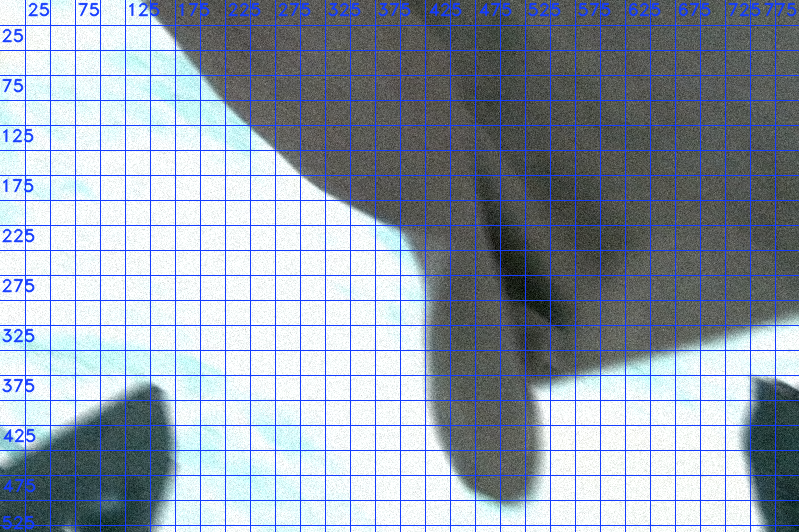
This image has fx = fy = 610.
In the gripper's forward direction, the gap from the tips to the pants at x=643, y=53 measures 4.6 inches.
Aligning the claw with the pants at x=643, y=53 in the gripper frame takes 2.3 inches to the right and 1.2 inches up.
